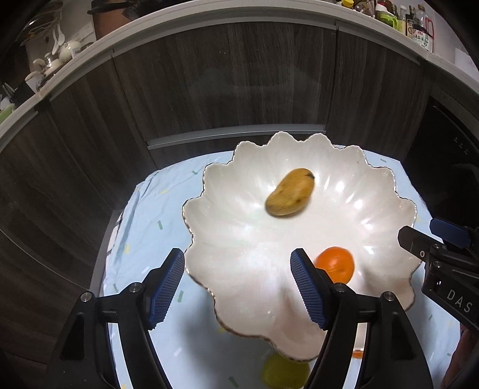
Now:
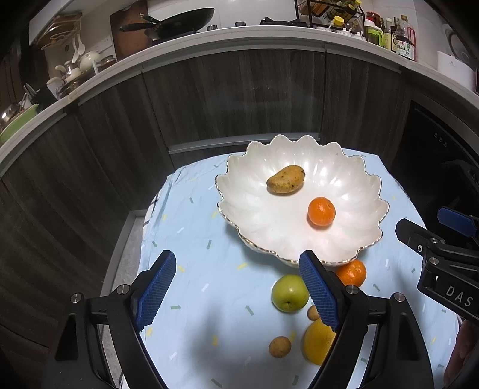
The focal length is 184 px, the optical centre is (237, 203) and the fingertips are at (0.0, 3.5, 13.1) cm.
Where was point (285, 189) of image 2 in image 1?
[287, 209]
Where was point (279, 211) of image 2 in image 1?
[278, 245]
